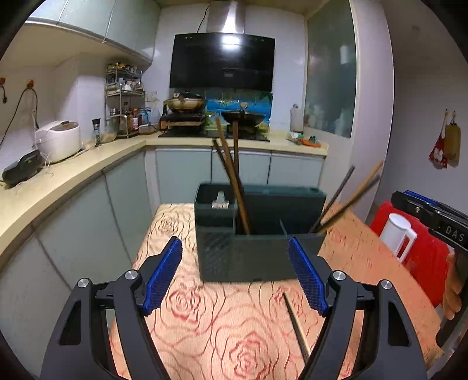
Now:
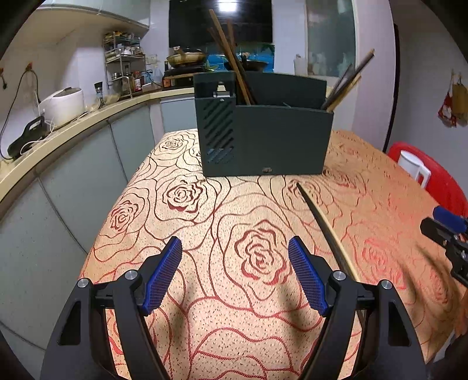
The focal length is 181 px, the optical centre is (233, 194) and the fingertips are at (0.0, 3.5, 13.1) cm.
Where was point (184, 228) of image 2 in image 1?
[188, 337]
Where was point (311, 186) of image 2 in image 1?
[295, 294]
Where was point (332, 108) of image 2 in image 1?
[325, 230]
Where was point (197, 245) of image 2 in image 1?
[201, 352]
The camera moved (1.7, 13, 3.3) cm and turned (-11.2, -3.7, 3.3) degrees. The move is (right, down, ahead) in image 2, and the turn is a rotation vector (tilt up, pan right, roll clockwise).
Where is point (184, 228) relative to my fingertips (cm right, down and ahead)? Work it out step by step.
Match in image 1: (188, 337)
Lens distortion: too large to triangulate
Depth: about 20.4 cm
Right of the camera: about -5.8 cm
Down from the camera: about 4.0 cm
Offset = (right, down, depth) - fingertips = (-5.8, 4.0, 20.4) - (0.0, 3.5, 13.1) = (-5.8, 0.5, 7.3) cm
Between the fingers? no
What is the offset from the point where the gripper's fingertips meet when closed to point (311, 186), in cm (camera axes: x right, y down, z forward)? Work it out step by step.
Match in image 1: (295, 294)
Lens distortion: too large to triangulate
Depth: about 26.8 cm
Right of the camera: about 12.3 cm
Down from the camera: about -1.3 cm
Offset = (right, down, depth) - fingertips = (12.3, -1.3, 26.8) - (0.0, 3.5, 13.1) = (12.3, -4.8, 13.7) cm
Between the fingers? no
